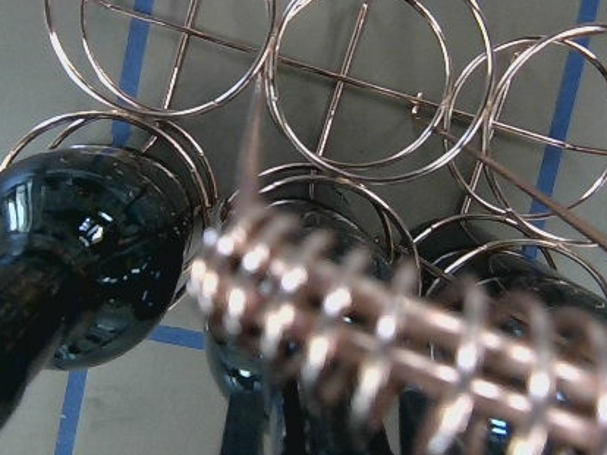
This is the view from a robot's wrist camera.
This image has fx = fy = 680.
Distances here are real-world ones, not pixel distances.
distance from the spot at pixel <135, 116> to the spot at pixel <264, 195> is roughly 82 mm
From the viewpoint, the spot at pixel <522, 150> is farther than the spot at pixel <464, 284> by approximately 94 mm.
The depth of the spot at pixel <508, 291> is 271 mm.
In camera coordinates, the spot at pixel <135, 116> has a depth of 362 mm.
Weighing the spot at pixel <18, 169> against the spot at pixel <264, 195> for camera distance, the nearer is the spot at pixel <18, 169>.
